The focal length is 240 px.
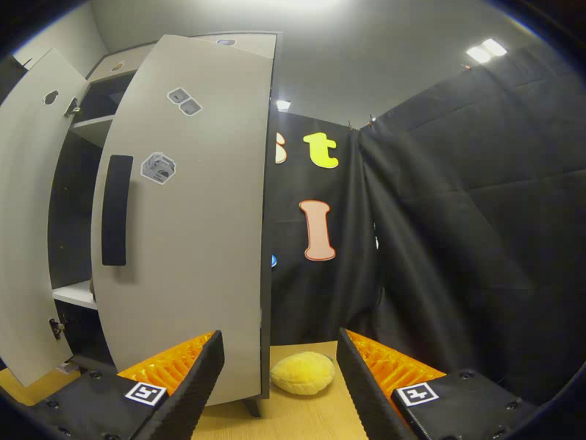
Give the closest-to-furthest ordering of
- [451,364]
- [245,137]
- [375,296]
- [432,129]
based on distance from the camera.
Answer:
[245,137], [451,364], [432,129], [375,296]

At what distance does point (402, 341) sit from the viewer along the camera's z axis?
846 millimetres

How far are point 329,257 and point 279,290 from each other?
12.42 inches

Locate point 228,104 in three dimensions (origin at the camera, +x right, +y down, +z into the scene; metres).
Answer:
(-0.103, -0.219, 0.334)

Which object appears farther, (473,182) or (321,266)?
(321,266)

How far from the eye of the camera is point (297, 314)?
1.094m

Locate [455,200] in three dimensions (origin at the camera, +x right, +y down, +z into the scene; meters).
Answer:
(0.595, -0.092, 0.709)

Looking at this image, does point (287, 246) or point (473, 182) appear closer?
point (473, 182)

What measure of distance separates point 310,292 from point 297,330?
24.1 cm

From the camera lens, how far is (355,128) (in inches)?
56.43

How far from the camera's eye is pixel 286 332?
3.537 ft

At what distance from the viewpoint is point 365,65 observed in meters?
1.334

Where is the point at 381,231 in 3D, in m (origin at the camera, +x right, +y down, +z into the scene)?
(0.440, 0.059, 1.100)

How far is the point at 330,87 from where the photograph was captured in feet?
4.747

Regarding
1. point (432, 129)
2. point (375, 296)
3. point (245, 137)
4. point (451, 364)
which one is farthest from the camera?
point (375, 296)

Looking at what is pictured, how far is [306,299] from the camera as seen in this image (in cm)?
111.0

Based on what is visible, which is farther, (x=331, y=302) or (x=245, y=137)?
(x=331, y=302)

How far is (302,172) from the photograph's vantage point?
4.083 feet

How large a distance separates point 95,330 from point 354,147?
1.581m

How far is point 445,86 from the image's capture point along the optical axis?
27.62 inches

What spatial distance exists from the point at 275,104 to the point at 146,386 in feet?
1.476

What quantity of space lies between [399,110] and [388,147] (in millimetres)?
250

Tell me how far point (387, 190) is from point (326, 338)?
0.927 meters
